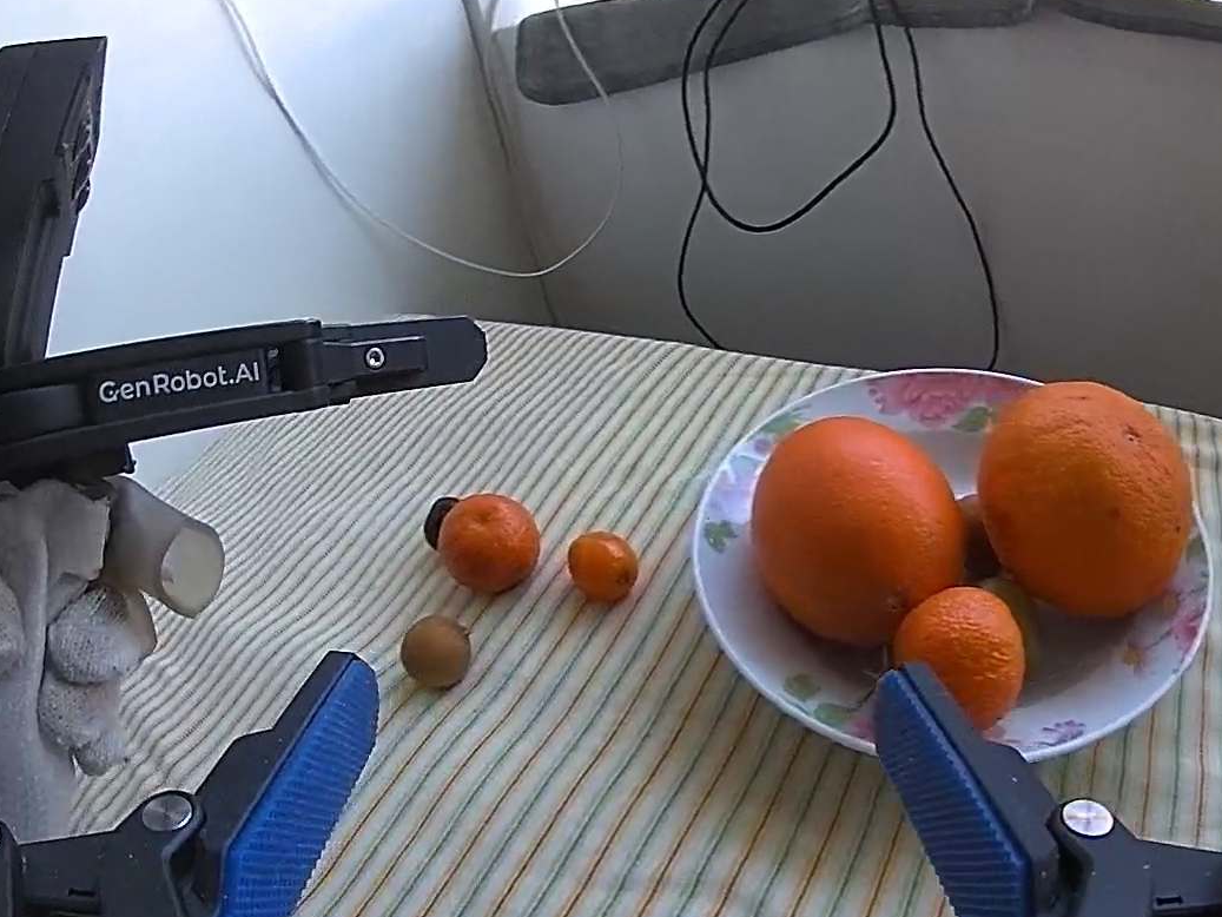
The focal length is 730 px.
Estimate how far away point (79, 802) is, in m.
0.220
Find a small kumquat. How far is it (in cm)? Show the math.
Location: (601, 566)
Endpoints: (567, 568), (639, 568)
Apparent size = 639 - 567 = 72 px
Real size ≈ 2.6 cm
Distance from the camera = focal length * real size / apparent size = 730 * 2.6 / 72 = 26.4 cm
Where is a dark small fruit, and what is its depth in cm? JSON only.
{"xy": [440, 515], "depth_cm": 30.0}
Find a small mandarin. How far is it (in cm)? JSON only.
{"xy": [960, 654], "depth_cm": 15.4}
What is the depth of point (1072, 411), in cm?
17.5
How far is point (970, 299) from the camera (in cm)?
48.4
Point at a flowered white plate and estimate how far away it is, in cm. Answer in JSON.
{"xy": [1164, 666], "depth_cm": 15.4}
